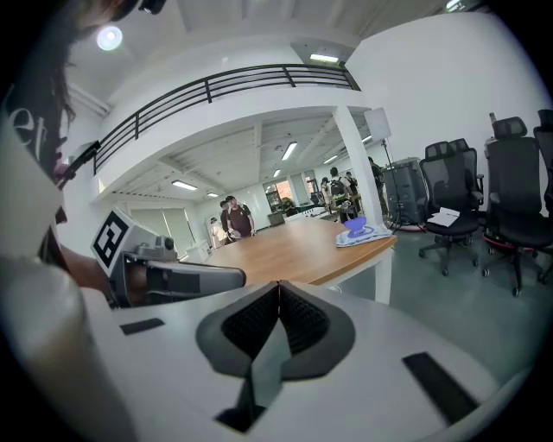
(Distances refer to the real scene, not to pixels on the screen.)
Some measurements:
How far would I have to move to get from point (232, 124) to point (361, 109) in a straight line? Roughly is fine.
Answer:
about 2.6 m
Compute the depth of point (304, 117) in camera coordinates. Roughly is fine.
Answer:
about 2.5 m
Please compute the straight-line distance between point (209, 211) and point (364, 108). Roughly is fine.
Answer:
about 6.2 m
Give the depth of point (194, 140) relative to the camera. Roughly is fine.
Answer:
about 1.7 m
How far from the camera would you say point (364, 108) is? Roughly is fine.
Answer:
about 1.9 m
